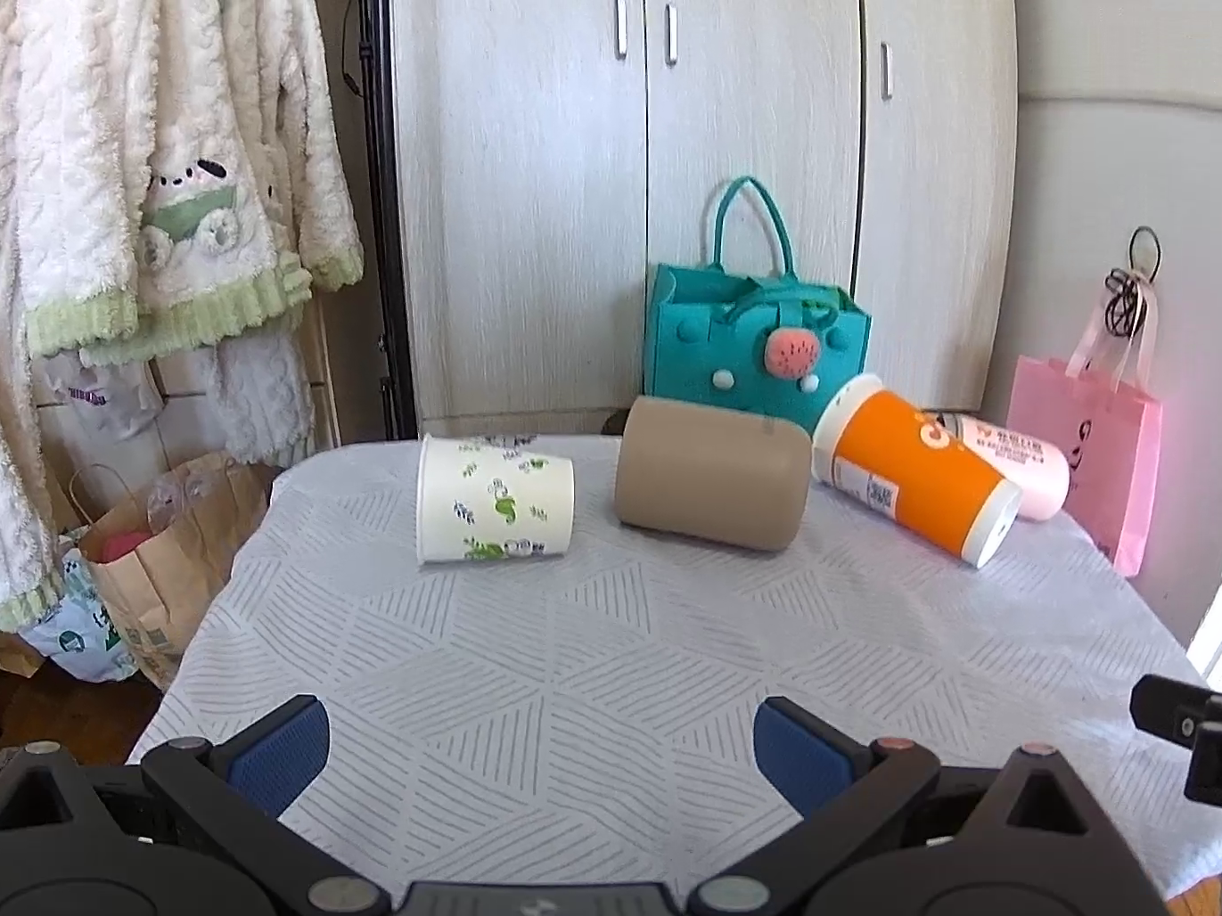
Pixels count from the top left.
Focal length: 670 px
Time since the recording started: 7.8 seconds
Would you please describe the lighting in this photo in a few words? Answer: Bright indoor light, mostly even
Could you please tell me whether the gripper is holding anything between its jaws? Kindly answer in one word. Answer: No
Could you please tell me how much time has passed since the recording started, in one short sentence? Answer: The recording started 7.8 seconds ago.
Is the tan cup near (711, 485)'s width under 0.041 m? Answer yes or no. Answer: no
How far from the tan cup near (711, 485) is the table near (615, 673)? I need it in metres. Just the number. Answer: 0.121
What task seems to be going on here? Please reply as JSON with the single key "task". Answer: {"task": "handling cups on a table with a gripper"}
